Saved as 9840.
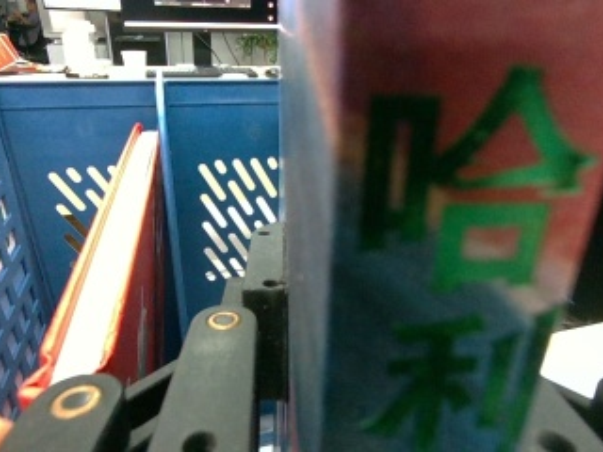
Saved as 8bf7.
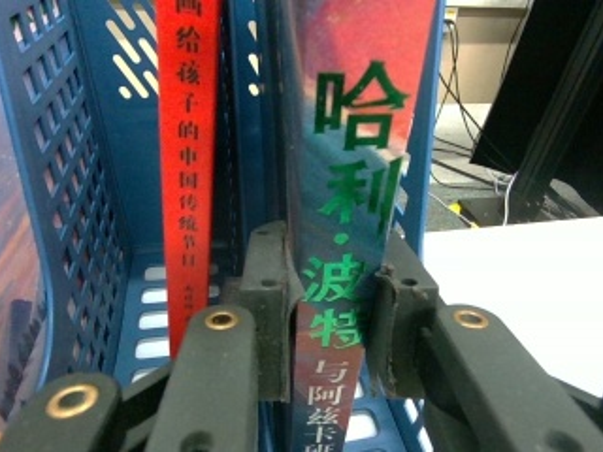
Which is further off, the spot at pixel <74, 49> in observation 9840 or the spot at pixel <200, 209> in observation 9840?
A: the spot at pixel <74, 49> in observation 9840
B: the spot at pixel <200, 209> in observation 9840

A

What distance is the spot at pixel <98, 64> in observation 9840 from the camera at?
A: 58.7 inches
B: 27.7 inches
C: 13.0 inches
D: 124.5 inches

A

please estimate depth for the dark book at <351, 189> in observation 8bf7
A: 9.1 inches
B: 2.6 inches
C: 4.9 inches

B

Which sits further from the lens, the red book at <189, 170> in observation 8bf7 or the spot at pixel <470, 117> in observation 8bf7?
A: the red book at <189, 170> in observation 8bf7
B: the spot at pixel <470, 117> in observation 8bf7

B

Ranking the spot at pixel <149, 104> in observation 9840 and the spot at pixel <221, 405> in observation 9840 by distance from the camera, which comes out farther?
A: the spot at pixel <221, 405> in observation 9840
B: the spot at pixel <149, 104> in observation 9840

B

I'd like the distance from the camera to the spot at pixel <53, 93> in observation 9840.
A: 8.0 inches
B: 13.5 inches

A

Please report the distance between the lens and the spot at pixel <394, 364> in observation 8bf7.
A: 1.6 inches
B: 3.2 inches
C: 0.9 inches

B

